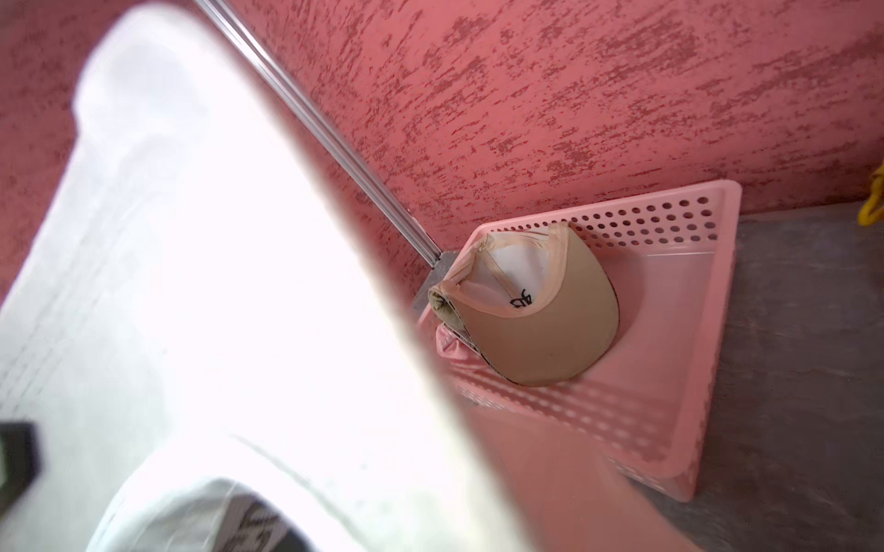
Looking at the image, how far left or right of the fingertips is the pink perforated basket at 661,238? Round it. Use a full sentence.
Laterally, the pink perforated basket at 661,238 lies away from the gripper tips by 25 centimeters right.
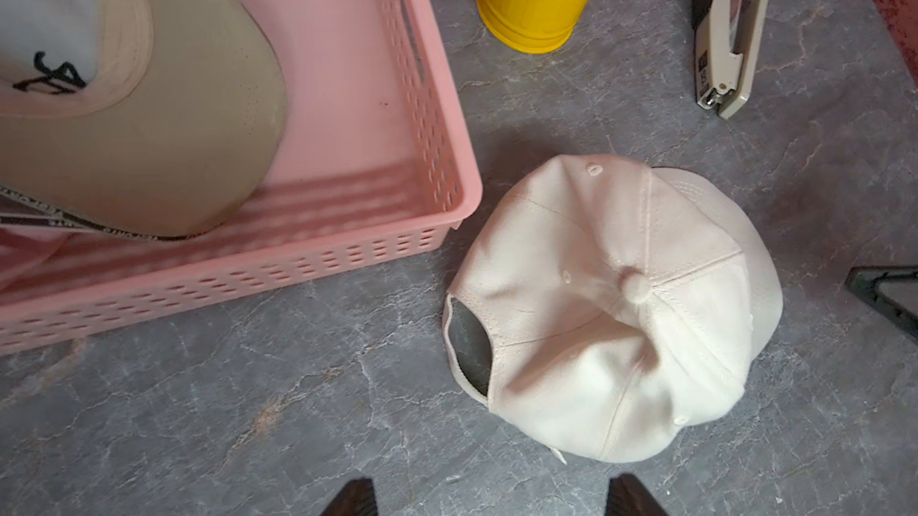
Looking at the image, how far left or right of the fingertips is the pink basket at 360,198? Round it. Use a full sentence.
Laterally, the pink basket at 360,198 lies away from the gripper tips by 9 centimeters left.
